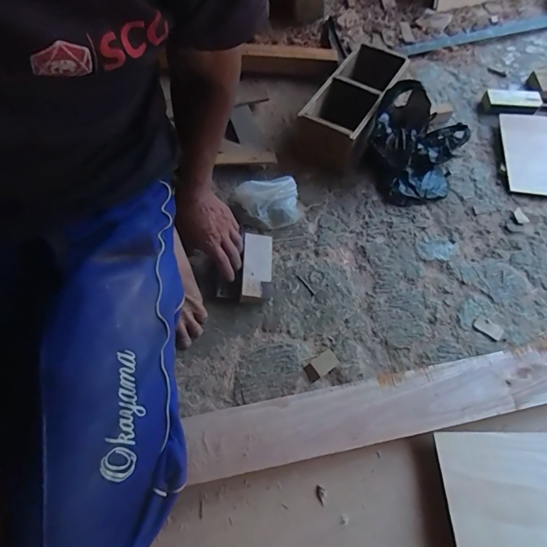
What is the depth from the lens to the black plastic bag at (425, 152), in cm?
80.8
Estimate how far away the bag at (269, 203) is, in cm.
76.5
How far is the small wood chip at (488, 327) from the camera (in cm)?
68.6
